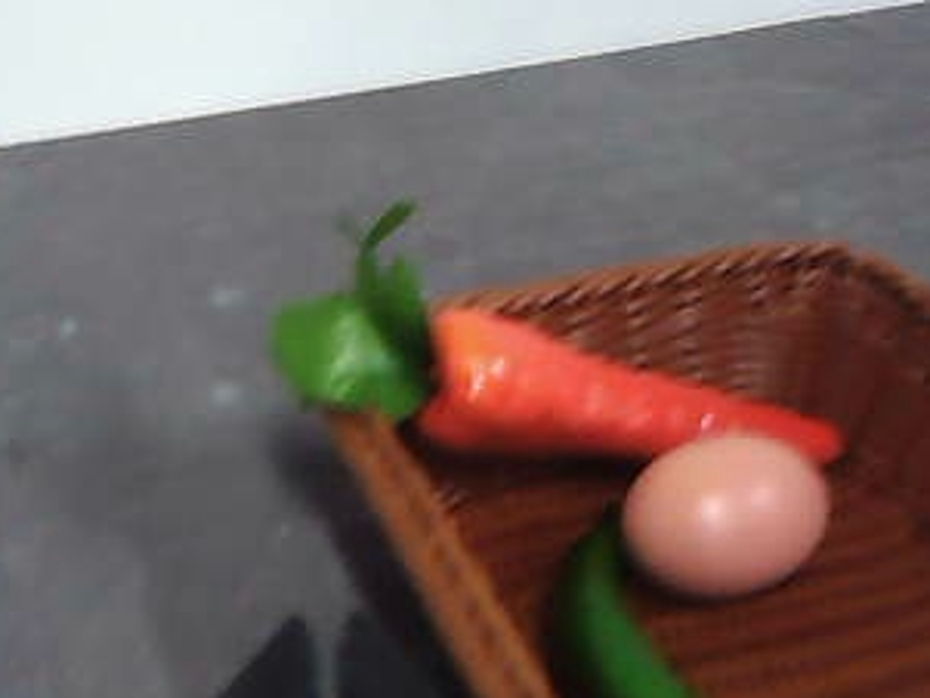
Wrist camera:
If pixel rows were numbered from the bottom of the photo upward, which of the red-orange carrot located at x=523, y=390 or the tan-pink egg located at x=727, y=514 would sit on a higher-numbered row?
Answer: the red-orange carrot
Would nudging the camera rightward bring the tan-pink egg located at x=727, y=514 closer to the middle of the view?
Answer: yes
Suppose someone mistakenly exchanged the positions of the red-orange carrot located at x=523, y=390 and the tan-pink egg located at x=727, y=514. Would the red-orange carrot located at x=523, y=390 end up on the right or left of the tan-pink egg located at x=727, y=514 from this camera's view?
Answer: right
